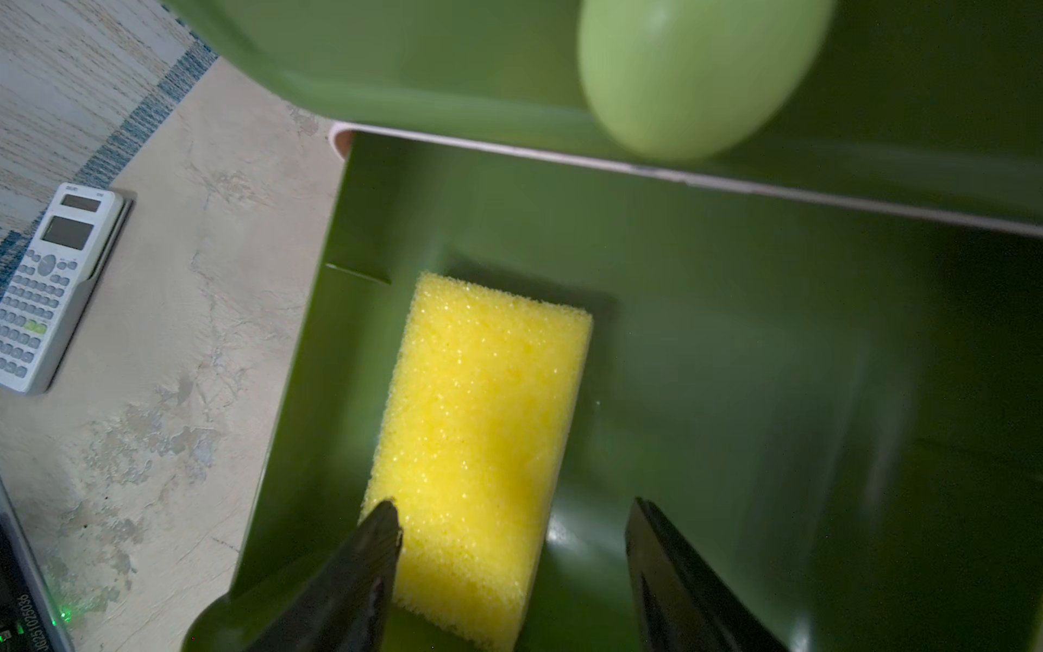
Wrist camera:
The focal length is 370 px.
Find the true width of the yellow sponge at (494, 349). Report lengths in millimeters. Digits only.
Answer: 68
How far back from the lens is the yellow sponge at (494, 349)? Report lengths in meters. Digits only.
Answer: 0.134
